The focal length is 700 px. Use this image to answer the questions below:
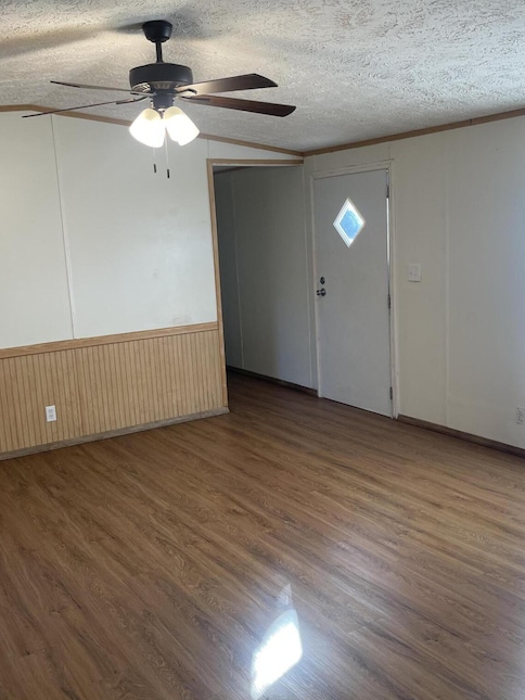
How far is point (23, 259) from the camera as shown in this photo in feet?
16.9

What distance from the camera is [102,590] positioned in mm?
3217

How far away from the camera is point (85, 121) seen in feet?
17.4

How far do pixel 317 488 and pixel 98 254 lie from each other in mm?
2530

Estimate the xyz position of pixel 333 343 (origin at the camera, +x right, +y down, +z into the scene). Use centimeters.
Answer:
(65, -6, 637)

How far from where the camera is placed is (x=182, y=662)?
8.69 ft

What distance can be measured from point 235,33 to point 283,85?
912mm

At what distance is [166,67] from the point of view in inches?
124

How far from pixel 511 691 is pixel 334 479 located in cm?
216

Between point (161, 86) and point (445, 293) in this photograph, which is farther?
point (445, 293)

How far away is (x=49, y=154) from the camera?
17.0 feet

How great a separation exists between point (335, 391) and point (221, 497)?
2.41 m

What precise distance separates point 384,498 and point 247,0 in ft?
9.05

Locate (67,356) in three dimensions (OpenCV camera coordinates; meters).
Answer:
(-1.51, 0.05, 5.39)

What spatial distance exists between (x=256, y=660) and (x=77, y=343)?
3.34 meters

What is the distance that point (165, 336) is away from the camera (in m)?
5.82

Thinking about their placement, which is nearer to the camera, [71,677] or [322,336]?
[71,677]

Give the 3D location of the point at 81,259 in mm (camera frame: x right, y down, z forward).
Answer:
(-1394, -695, 5369)

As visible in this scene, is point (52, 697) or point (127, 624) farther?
point (127, 624)

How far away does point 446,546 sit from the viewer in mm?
3495

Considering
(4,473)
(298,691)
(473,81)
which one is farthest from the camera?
(4,473)

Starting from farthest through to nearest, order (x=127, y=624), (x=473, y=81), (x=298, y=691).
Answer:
(x=473, y=81) → (x=127, y=624) → (x=298, y=691)

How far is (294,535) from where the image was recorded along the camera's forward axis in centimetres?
372
